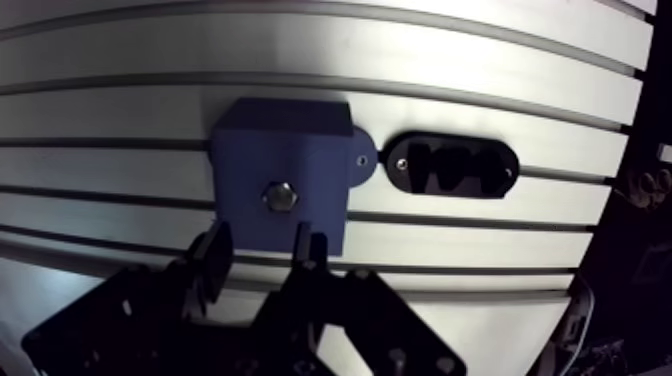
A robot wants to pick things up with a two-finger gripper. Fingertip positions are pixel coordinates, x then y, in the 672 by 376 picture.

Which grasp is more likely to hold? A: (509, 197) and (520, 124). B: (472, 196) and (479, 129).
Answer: B

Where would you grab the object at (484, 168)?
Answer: [[454, 199], [455, 129]]

